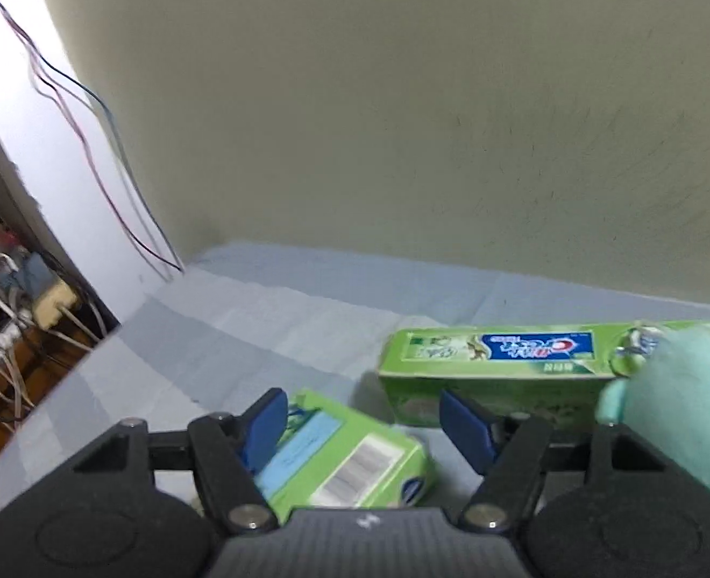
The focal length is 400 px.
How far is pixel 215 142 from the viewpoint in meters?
0.352

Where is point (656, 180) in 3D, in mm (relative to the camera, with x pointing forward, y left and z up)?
(160, -158, 60)

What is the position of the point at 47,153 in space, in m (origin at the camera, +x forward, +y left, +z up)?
(0.403, 0.423, 0.191)

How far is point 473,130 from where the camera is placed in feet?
0.695

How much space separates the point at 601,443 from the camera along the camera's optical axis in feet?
0.236

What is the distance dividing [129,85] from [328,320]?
36.5 centimetres

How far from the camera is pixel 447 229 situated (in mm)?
269

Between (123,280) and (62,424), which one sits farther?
(123,280)

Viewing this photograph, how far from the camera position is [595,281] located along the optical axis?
220 mm

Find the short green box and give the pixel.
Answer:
(353, 461)

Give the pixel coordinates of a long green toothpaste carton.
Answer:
[498,364]

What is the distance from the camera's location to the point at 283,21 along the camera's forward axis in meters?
0.224

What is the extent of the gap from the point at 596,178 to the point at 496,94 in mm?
71

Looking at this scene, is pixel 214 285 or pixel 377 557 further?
pixel 214 285

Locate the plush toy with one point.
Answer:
[708,407]

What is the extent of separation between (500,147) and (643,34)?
0.109 metres

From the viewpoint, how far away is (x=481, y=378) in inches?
6.02

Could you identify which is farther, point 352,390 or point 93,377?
point 93,377

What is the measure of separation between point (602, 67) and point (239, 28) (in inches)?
9.70

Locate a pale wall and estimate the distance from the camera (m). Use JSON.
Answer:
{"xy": [412, 122], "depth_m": 0.231}

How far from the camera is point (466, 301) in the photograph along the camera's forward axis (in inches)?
9.69
